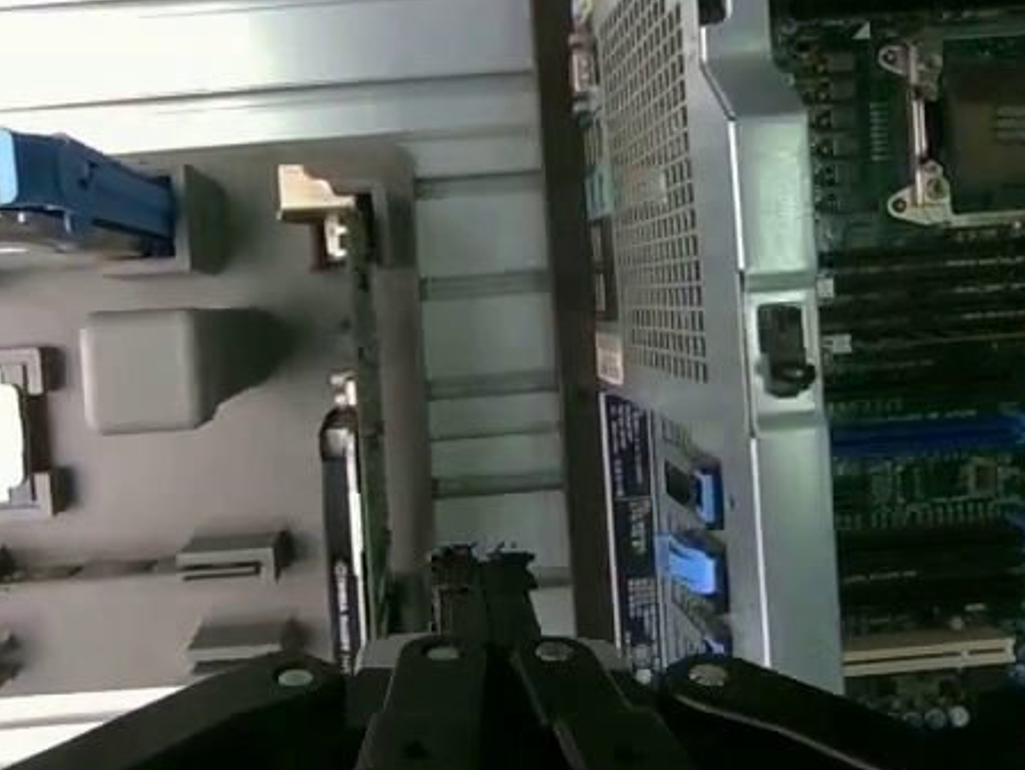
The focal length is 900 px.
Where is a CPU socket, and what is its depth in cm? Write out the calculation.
Location: (1017, 106)
Endpoints: (1005, 26), (1016, 220)
Apparent size = sqrt((1016 - 1005)^2 + (220 - 26)^2) = 194 px
Physical size: about 7.4 cm
Distance from the camera = focal length * physical size / apparent size = 900 * 7.4 / 194 = 34.3 cm
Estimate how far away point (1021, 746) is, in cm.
33.4
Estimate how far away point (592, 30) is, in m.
0.310
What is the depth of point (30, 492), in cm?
33.6
